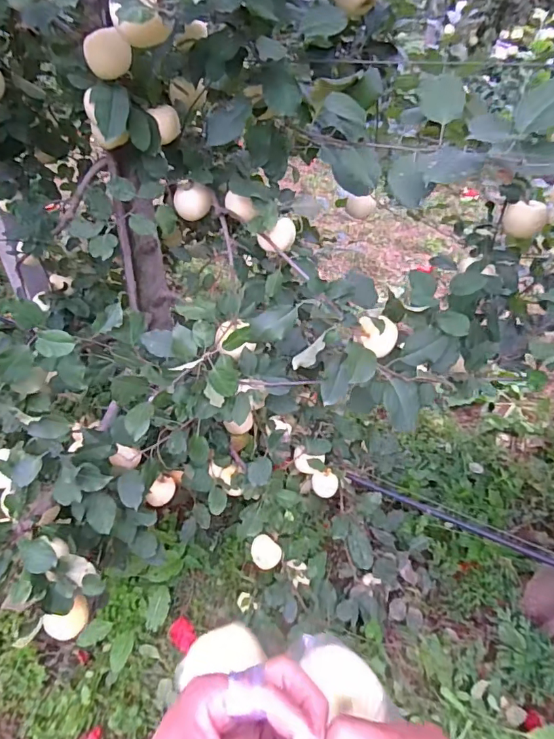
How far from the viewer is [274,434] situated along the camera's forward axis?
3.342ft

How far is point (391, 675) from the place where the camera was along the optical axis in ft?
4.110

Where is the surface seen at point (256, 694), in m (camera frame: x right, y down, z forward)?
(-0.014, 0.181, 0.282)

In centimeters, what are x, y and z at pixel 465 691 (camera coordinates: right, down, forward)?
(43.2, 74.4, 122.1)

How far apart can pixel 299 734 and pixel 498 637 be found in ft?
4.016

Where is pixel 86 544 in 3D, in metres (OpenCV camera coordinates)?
(-0.453, 0.408, 1.104)

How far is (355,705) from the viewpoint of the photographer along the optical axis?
399 millimetres

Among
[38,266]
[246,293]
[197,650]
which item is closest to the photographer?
[197,650]

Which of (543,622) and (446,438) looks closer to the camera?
(543,622)

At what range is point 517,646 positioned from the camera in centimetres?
123.7

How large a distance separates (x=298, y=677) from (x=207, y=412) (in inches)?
25.47

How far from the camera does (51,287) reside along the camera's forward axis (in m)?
1.290

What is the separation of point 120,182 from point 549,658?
4.701ft

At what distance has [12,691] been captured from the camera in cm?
127.8

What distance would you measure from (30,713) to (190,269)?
1235 mm

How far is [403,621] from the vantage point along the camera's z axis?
1303mm

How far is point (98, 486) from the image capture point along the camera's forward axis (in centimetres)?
81.6

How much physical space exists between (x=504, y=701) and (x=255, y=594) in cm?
60.9

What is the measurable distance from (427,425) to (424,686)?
815 mm

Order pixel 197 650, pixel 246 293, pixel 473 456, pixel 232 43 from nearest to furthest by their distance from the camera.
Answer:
pixel 197 650 < pixel 232 43 < pixel 246 293 < pixel 473 456

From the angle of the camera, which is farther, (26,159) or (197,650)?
(26,159)

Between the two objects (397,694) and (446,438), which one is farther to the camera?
(446,438)

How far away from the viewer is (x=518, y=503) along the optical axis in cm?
155.0
